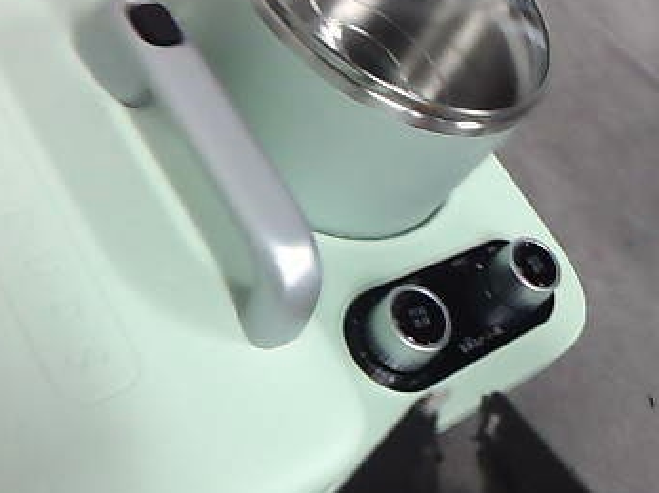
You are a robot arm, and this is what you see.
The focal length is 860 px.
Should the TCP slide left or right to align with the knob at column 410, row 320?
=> left
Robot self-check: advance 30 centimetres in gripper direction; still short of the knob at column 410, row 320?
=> No.
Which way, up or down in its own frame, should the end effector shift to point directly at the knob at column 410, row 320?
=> Down.
